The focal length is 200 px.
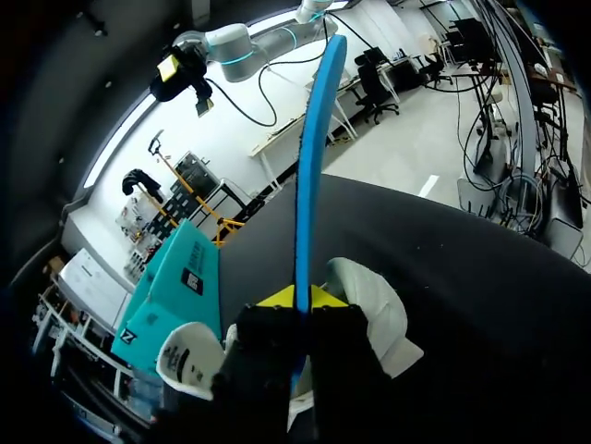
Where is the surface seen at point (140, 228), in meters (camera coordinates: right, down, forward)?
(-2.688, 0.190, 2.478)

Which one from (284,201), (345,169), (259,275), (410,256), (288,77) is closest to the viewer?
(410,256)

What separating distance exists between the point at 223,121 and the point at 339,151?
1808 mm

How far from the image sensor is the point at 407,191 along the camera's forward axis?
4.360 feet

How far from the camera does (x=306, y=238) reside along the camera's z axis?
3.41 inches

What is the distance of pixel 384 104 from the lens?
9.026 ft

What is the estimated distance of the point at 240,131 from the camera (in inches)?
104.48

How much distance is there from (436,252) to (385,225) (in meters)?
0.095

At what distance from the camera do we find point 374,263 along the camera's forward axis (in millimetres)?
234

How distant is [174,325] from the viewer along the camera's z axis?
0.783ft

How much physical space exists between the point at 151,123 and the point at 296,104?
2381mm

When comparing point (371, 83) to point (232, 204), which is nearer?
point (371, 83)

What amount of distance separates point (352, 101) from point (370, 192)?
11.479ft

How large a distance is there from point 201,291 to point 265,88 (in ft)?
10.234

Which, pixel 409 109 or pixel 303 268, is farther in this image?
pixel 409 109

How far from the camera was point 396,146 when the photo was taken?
6.069 feet

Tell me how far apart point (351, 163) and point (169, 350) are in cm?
238.7

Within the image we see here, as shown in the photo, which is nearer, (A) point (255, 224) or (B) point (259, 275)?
(B) point (259, 275)

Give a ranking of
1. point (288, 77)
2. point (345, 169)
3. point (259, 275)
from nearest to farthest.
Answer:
point (259, 275)
point (345, 169)
point (288, 77)

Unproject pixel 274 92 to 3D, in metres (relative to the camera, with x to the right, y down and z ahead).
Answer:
(-0.397, -1.980, 2.626)

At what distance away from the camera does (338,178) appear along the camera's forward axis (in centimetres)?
47.0

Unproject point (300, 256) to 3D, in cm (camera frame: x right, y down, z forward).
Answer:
(0.0, 1.8, 8.8)

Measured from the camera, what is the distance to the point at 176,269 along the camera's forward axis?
13.12 inches
